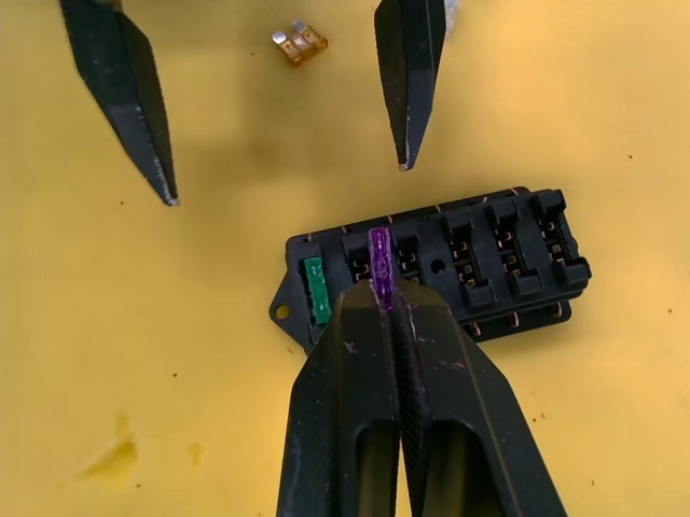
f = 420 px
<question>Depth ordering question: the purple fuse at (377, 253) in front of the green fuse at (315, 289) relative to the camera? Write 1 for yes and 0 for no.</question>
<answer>1</answer>
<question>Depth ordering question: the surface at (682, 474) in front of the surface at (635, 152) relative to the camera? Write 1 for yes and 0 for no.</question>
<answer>1</answer>
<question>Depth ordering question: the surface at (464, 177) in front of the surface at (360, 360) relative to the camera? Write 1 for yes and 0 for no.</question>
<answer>0</answer>
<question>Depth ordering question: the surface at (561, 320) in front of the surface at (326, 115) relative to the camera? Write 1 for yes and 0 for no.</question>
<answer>1</answer>
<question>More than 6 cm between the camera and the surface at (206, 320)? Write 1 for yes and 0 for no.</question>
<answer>1</answer>
